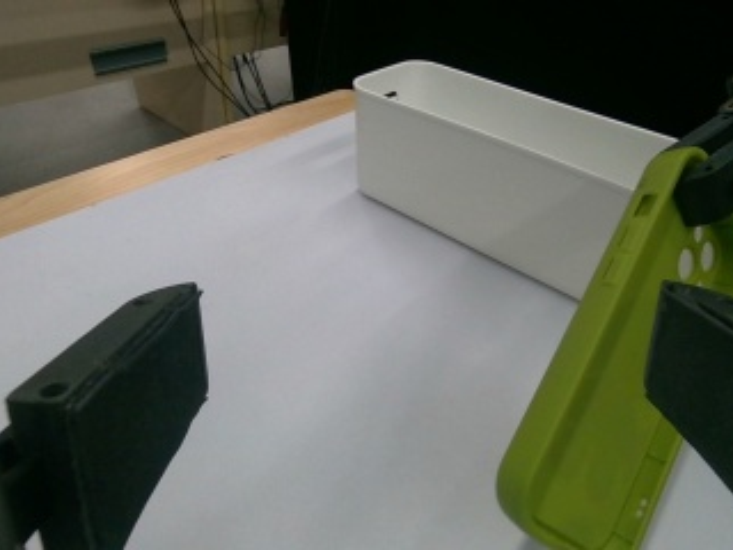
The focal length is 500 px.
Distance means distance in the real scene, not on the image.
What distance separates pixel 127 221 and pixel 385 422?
0.848 ft

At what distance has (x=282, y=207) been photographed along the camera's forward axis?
410 millimetres

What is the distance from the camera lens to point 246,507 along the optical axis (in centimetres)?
22.3

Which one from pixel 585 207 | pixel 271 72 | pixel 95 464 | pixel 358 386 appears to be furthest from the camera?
pixel 271 72

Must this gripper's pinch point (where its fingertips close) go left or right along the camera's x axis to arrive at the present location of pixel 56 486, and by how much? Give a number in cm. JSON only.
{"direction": "left", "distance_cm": 4.8}

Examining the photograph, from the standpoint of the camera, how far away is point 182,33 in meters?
1.457

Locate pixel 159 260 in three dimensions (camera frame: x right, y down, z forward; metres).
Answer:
(-0.146, -0.010, 0.351)

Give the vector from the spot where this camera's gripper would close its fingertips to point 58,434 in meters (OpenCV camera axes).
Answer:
(-0.047, 0.011, -0.056)

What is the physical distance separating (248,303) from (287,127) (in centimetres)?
31.2

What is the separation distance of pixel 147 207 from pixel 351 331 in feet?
0.684

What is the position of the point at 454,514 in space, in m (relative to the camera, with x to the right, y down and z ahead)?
(0.040, 0.110, 0.226)

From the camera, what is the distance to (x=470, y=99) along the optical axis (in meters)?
0.415

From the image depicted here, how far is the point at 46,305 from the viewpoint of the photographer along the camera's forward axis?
1.020 ft

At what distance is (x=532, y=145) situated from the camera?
0.395 metres

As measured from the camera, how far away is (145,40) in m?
1.392

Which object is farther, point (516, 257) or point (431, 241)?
point (431, 241)

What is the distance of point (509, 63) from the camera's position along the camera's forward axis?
1.003 meters

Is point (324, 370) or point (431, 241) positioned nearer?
point (324, 370)

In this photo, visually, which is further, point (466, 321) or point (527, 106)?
point (527, 106)

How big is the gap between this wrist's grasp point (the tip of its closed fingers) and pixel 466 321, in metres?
0.217

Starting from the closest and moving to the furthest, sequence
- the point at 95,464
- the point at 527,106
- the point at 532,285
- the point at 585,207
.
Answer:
1. the point at 95,464
2. the point at 585,207
3. the point at 532,285
4. the point at 527,106

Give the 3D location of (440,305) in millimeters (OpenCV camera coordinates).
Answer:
(50, 21, 332)

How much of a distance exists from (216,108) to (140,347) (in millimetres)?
1763

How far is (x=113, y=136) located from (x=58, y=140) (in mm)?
177

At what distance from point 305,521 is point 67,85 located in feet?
4.791

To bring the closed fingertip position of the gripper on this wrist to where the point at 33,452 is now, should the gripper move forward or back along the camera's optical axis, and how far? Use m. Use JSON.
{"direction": "back", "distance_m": 0.055}

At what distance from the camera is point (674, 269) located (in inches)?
7.87
